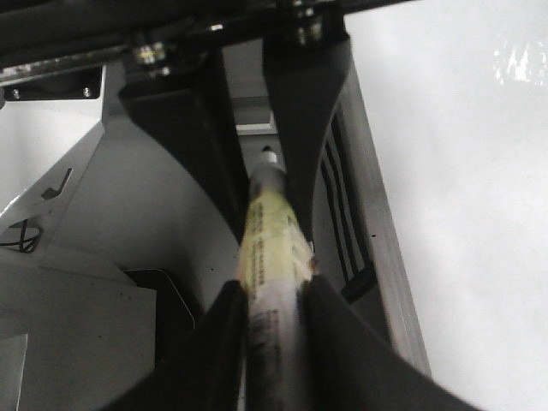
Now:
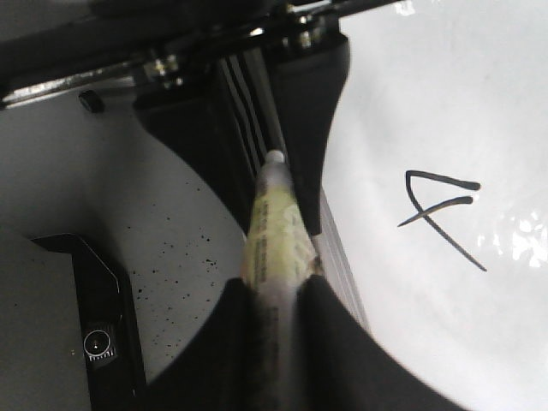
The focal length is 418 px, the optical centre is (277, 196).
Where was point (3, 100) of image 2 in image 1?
moved
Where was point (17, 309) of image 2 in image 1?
[100, 341]
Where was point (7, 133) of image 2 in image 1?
[119, 170]
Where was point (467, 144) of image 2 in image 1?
out of view
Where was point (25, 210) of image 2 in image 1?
[124, 242]
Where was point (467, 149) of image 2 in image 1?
out of view
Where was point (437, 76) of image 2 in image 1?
out of view
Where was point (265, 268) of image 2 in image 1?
moved
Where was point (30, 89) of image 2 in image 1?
moved
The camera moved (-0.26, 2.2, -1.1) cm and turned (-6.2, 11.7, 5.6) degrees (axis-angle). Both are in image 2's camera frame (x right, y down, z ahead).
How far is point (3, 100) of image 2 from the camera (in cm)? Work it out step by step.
In image 1: it moved, so can't triangulate
Estimated depth ≈ 12.0 cm
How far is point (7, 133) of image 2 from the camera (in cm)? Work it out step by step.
In image 1: (119, 170)
Lens distortion: small
Without the rotation = (119, 170) rotated by (6.2, -11.7, -5.6) degrees = (5, 141)
Shift in y = 141 - 133 = 8 px, too small to triangulate
Estimated depth ≈ 110.5 cm
